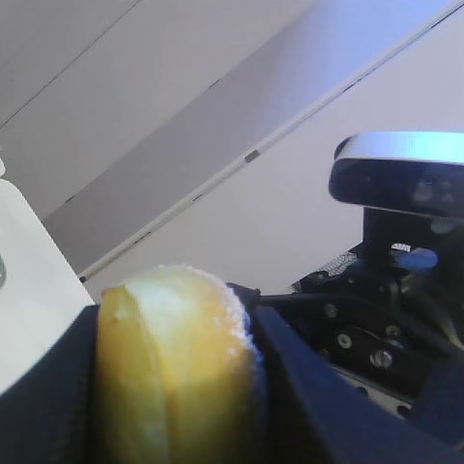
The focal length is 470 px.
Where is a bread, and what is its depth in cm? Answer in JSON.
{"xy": [181, 398], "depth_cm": 8.3}
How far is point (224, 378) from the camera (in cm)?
8.7
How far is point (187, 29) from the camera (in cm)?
155.7
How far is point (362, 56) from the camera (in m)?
1.275
